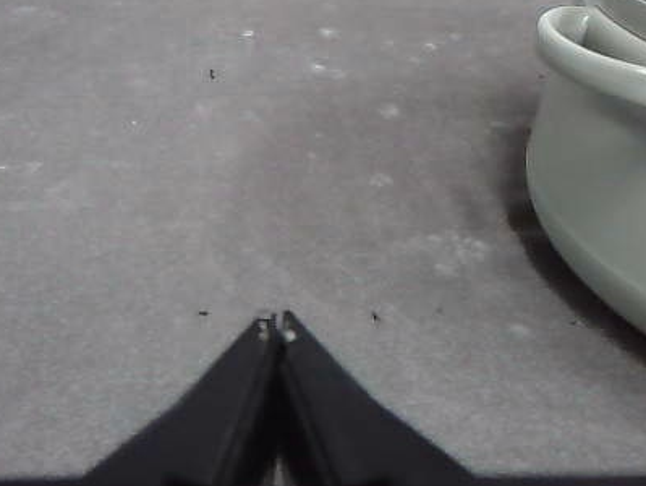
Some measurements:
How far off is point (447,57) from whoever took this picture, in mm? 555 millimetres
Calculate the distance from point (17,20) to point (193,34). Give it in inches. 5.9 inches
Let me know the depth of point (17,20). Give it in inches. 22.9 inches
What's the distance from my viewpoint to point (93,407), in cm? 27.2 centimetres
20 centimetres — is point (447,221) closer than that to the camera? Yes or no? No
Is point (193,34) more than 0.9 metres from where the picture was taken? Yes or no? No
